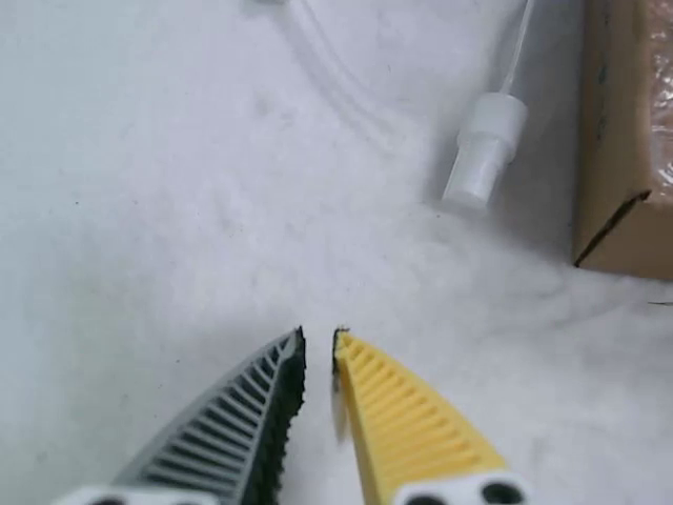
distance camera the surface at column 659, row 28
Measure in centimetres. Just the number.
Answer:
12.3
Compute the depth of the surface at column 422, row 322 in camera coordinates. Measure in centimetres. Just the number.
Answer:
16.5
Depth to the surface at column 286, row 348, please. Measure in centimetres. Just the number.
Answer:
11.7
More than 14 cm between the camera and the surface at column 231, row 80?
Answer:
Yes
depth from camera for the surface at column 108, row 256
Measure in centimetres. Just the number.
Answer:
19.7
